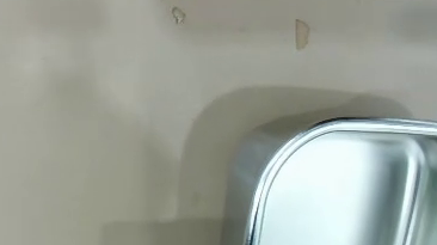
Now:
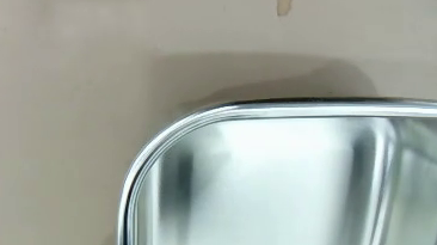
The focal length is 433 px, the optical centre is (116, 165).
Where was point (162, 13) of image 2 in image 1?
[195, 47]
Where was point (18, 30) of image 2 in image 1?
[56, 61]
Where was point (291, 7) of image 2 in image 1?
[310, 41]
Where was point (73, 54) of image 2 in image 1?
[110, 86]
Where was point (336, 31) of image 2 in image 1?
[349, 63]
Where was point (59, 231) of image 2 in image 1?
out of view
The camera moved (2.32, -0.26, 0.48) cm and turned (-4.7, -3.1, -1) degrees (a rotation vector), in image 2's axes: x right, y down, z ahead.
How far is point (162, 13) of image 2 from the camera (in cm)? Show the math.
Match in image 1: (195, 47)
Lens distortion: too large to triangulate
Depth by eye ~ 15.2 cm
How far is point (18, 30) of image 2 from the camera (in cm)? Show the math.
Match in image 1: (56, 61)
Lens distortion: too large to triangulate
Depth by eye ~ 15.6 cm
